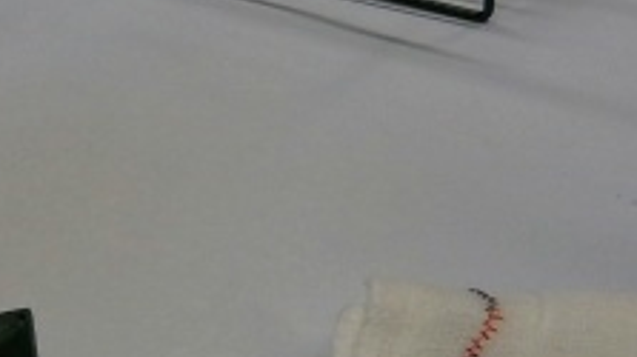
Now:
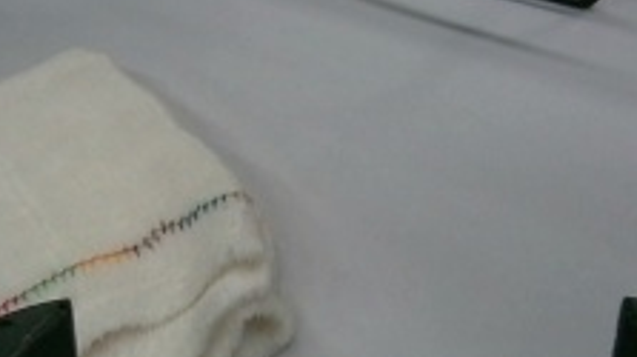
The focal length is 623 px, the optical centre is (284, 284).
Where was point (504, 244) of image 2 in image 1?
[387, 180]
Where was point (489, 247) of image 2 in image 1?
[377, 182]
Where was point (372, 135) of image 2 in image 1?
[307, 113]
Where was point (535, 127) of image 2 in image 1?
[426, 104]
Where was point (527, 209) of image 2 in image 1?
[408, 158]
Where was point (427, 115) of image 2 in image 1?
[349, 99]
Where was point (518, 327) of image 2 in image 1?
[387, 231]
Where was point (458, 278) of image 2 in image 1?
[351, 203]
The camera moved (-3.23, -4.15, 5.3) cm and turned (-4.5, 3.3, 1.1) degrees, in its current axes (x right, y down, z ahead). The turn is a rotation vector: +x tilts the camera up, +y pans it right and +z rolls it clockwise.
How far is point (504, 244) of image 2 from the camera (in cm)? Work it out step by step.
Same point in image 1: (387, 180)
Lens distortion: small
With the camera's turn undone = (387, 180) rotated by (4.5, -3.3, -1.1) degrees = (349, 128)
Shift in x = 349 - 504 = -155 px
Pixels from centre = 349 - 284 = 65 px
Depth = (focal length * move right - pixels from centre * move ahead) / shift = (623 * (-3.23) - 65 * 5.3) / (-155) = (-2012.29 - 344.5) / (-155) = -2356.79 / (-155) = 15.2 cm
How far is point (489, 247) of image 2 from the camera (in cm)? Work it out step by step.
Same point in image 1: (377, 182)
Lens distortion: small
With the camera's turn undone = (377, 182) rotated by (4.5, -3.3, -1.1) degrees = (339, 130)
Shift in x = 339 - 489 = -150 px
Pixels from centre = 339 - 284 = 55 px
Depth = (focal length * move right - pixels from centre * move ahead) / shift = (623 * (-3.23) - 55 * 5.3) / (-150) = (-2012.29 - 291.5) / (-150) = -2303.79 / (-150) = 15.4 cm
